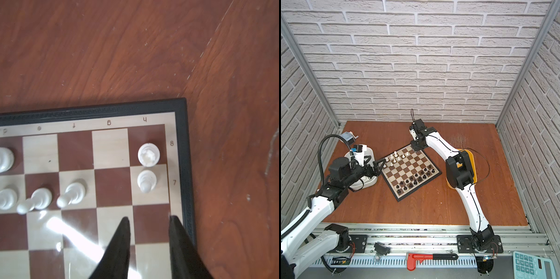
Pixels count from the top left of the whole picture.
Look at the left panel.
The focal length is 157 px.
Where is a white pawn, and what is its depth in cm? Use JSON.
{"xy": [147, 181], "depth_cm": 13.3}
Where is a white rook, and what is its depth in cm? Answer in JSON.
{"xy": [149, 154], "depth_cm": 12.8}
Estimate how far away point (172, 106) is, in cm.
13.6
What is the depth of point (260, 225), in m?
0.146
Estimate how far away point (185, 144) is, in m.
0.135
